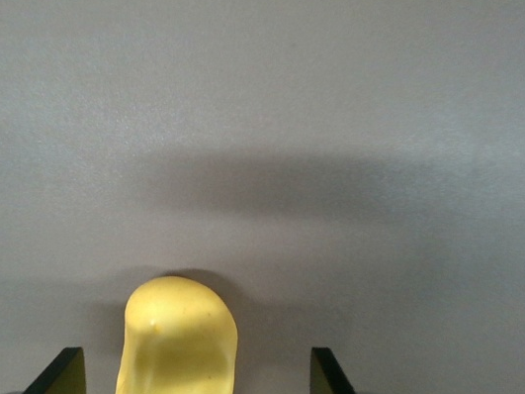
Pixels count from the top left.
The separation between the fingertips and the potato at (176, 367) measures 1.4 cm.
